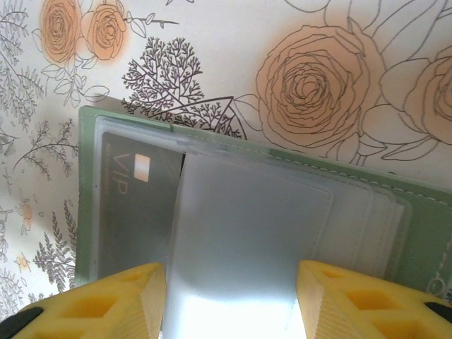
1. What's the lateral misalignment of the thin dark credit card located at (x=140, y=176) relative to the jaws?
1.5 inches to the left
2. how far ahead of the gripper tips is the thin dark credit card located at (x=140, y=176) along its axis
1.5 inches
